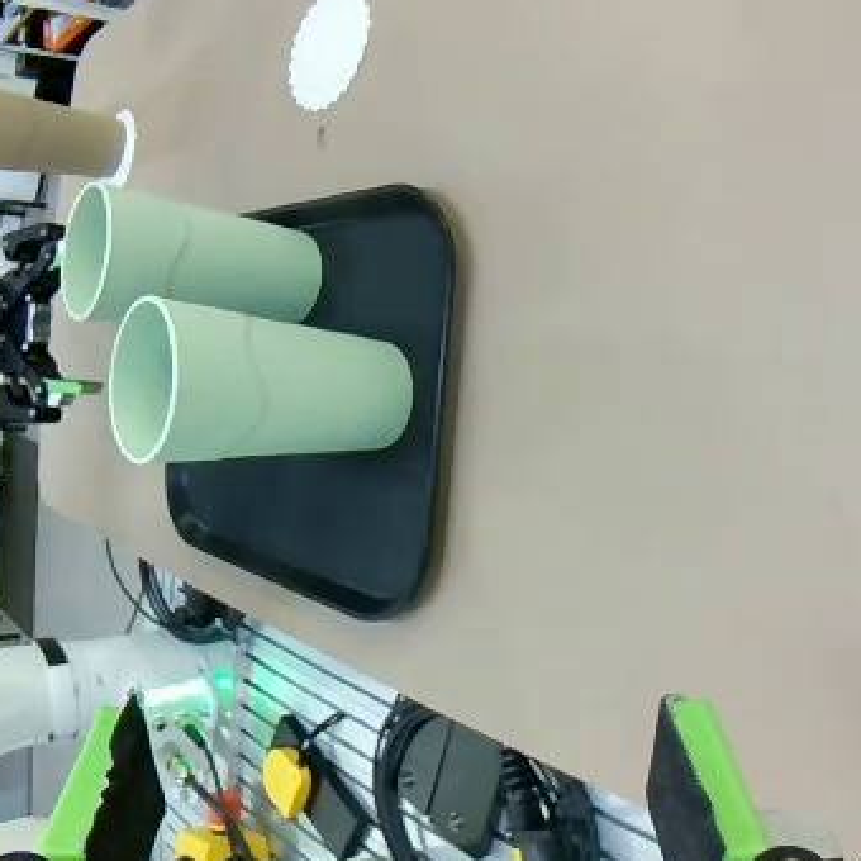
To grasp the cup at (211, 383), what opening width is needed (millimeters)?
71 millimeters.

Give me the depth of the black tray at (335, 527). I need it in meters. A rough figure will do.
0.60 meters.

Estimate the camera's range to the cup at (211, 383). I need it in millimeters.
442 millimeters.

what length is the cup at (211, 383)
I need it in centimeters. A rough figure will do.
17 centimeters.

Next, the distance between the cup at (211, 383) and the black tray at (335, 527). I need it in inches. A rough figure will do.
7 inches.

